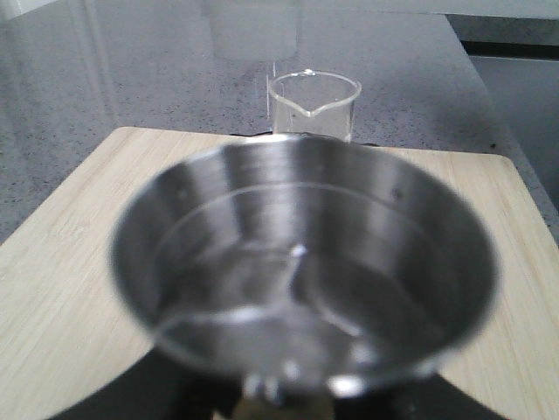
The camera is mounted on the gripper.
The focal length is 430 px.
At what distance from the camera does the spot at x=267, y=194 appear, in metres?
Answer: 0.118 metres
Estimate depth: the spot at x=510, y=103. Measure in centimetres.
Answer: 74.9 centimetres
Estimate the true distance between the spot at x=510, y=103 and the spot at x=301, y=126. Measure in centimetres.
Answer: 68.9 centimetres
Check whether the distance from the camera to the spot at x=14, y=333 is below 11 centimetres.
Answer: no
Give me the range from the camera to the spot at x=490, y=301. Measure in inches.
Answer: 3.0 inches
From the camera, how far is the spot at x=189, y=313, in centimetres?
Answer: 9.4 centimetres
